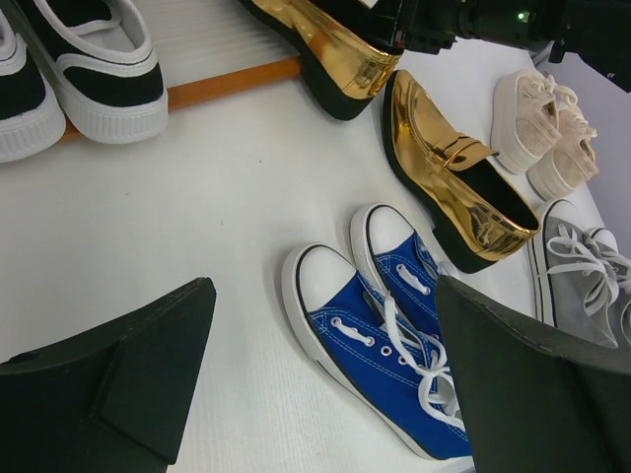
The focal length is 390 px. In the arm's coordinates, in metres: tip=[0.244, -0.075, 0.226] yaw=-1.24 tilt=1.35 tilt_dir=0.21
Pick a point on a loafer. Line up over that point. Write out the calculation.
Loafer: at (483, 219)
Going straight down, the gripper lands at: (208, 358)
Error right in the picture ≈ 0.279 m
Error up in the picture ≈ 0.164 m
Picture right, in the arm's axes = (cos(yaw), sin(yaw)) = (cos(-1.24), sin(-1.24)) = (0.325, -0.946)
Picture up, in the arm's axes = (-sin(yaw), cos(yaw)) = (0.946, 0.325)
Move = error right × picture right + error up × picture up = 0.279 × (0.325, -0.946) + 0.164 × (0.946, 0.325) = (0.246, -0.211) m
Target = tip + move = (0.244, -0.075) + (0.246, -0.211) = (0.490, -0.286) m
Distance to move = √(0.246² + (-0.211)²) = 0.324 m
Lined up to begin with (within 0.02 m)? 0.324 ≥ 0.02, so no
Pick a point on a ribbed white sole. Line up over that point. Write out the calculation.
Ribbed white sole: at (32, 132)
Going straight down, the gripper lands at: (208, 358)
Error right in the picture ≈ -0.145 m
Error up in the picture ≈ 0.119 m
Picture right, in the arm's axes = (cos(yaw), sin(yaw)) = (cos(-1.24), sin(-1.24)) = (0.325, -0.946)
Picture up, in the arm's axes = (-sin(yaw), cos(yaw)) = (0.946, 0.325)
Move = error right × picture right + error up × picture up = -0.145 × (0.325, -0.946) + 0.119 × (0.946, 0.325) = (0.065, 0.176) m
Target = tip + move = (0.244, -0.075) + (0.065, 0.176) = (0.309, 0.101) m
Distance to move = √(0.065² + 0.176²) = 0.188 m
Lined up to begin with (within 0.02 m)? 0.188 ≥ 0.02, so no
